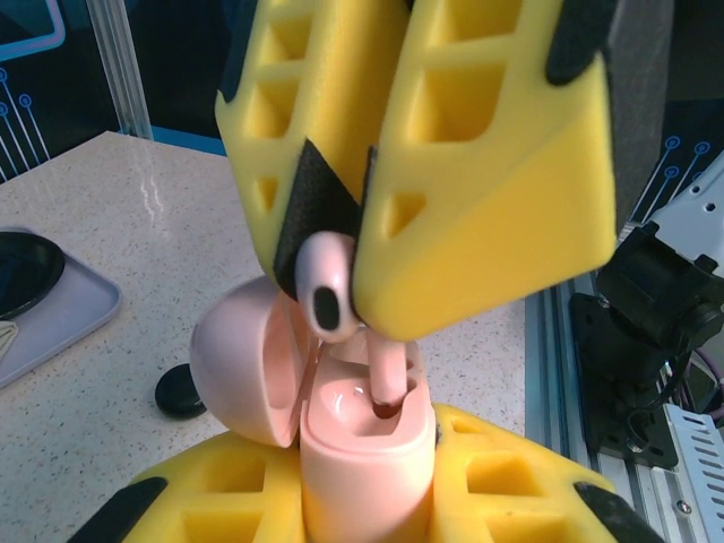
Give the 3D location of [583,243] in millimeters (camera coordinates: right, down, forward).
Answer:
(28, -3, 55)

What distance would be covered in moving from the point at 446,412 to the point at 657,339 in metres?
0.34

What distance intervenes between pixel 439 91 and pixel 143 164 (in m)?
0.71

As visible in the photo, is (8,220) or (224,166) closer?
(8,220)

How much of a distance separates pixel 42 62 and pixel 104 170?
0.535 feet

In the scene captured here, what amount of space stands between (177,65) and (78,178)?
24.6 cm

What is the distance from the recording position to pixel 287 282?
0.209 feet

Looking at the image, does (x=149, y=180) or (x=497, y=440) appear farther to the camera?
(x=149, y=180)

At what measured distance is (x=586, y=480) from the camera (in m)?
0.06

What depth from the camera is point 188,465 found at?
64mm

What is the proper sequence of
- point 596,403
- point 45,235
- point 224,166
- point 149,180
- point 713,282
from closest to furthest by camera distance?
point 713,282
point 596,403
point 45,235
point 149,180
point 224,166

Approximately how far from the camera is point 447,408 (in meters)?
0.08

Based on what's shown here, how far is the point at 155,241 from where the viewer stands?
0.53 meters

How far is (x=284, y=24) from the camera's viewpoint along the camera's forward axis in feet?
0.24

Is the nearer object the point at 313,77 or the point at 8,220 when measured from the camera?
the point at 313,77

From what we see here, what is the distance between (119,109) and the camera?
2.471 feet

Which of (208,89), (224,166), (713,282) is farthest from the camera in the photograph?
(208,89)

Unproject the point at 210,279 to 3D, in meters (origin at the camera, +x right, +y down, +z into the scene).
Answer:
(-0.166, 0.010, 0.485)

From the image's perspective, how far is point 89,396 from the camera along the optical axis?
0.36m

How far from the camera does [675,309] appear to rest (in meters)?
0.32

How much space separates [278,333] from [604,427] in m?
0.40

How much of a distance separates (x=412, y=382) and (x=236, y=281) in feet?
1.44

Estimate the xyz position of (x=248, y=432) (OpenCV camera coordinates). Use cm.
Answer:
(-1.6, 2.3, 6.2)
